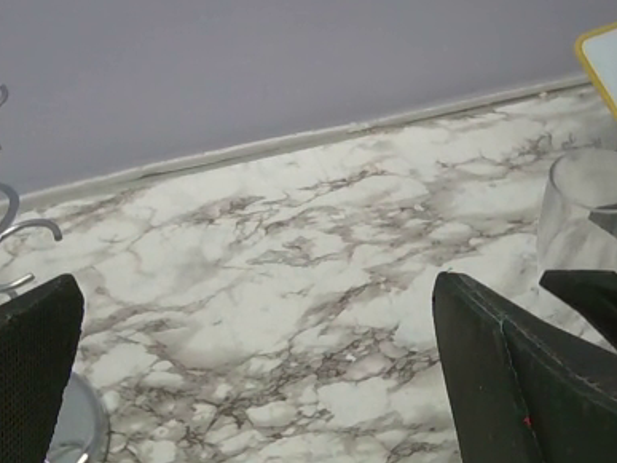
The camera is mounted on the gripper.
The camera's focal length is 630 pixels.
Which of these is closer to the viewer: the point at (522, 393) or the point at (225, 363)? The point at (522, 393)
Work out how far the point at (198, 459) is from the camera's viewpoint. 47.9 cm
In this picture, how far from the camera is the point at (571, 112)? 78.3 cm
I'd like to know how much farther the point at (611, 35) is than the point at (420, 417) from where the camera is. 14.1 cm
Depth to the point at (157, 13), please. 64.4 cm
